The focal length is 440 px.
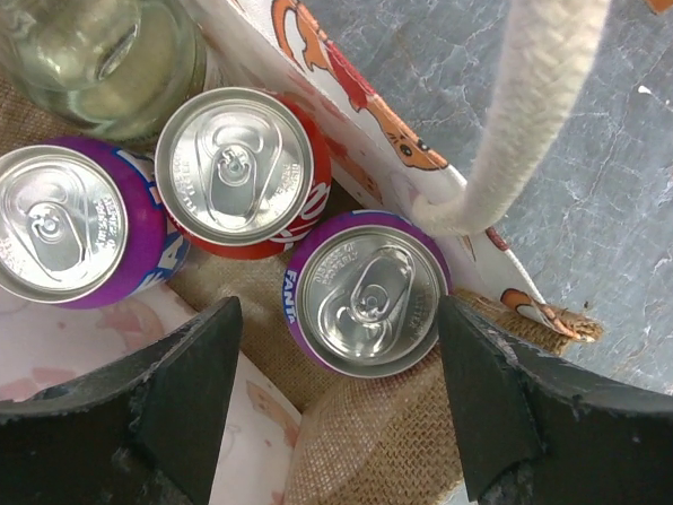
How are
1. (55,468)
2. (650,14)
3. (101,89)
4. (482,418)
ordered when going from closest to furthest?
(55,468) < (482,418) < (101,89) < (650,14)

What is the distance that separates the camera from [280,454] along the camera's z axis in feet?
0.63

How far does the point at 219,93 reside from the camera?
0.15 meters

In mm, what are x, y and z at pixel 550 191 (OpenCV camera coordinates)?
(132, -38, 267)

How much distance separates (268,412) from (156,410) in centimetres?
14.4

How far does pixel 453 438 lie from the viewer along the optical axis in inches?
5.42

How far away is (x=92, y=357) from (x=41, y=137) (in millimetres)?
105

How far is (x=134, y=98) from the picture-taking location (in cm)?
15.2

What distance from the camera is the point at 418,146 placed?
0.11 m

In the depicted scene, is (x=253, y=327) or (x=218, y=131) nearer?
(x=218, y=131)

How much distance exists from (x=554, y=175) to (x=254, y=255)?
20.0 centimetres

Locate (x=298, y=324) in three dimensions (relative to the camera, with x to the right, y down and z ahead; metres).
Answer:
(-0.013, 0.025, 0.155)

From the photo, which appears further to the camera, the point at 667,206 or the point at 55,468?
the point at 667,206

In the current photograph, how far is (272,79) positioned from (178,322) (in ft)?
0.50

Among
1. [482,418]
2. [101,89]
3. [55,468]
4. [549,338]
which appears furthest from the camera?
[101,89]

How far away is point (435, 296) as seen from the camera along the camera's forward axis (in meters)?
0.15

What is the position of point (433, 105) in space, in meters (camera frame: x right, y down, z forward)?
(0.058, -0.089, 0.263)

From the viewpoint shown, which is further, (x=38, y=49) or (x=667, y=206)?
(x=667, y=206)

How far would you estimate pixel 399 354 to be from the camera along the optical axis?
0.512 ft

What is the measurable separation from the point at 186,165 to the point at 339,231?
0.186 ft

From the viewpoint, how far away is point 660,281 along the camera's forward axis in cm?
27.1

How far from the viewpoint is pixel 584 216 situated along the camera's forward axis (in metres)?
0.27

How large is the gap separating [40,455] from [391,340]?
0.383ft
